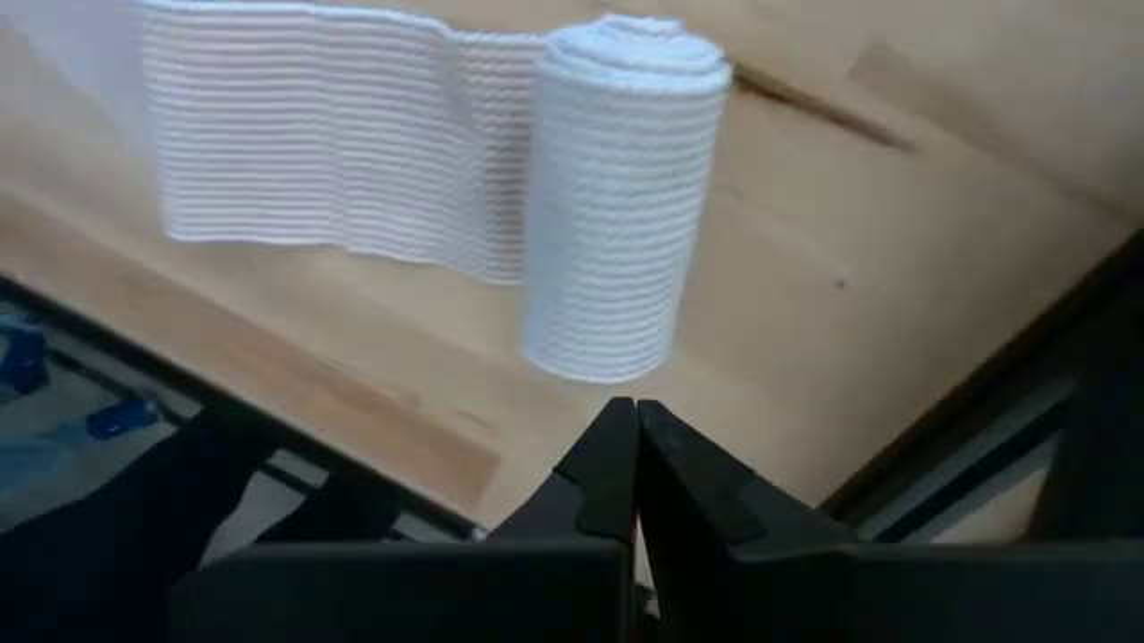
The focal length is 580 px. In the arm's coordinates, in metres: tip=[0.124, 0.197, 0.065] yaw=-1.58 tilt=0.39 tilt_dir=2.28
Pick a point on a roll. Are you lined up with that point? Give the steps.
Roll: pixel (633, 77)
Going straight down, the gripper lands at: (693, 245)
Offset right in the picture ≈ -0.012 m
Offset up in the picture ≈ 0.053 m
Picture right, in the arm's axes = (cos(yaw), sin(yaw)) = (cos(-1.58), sin(-1.58)) = (-0.009, -1.000)
Picture up, in the arm's axes = (-sin(yaw), cos(yaw)) = (1.000, -0.009)
Move = offset right × picture right + offset up × picture up = -0.012 × (-0.009, -1.000) + 0.053 × (1.000, -0.009) = (0.053, 0.012) m
Goal = tip + move = (0.124, 0.197) + (0.053, 0.012) = (0.177, 0.209) m
Length of the move = √(0.053² + 0.012²) = 0.054 m
Lined up (within 0.02 m)? 0.054 ≥ 0.02, so no
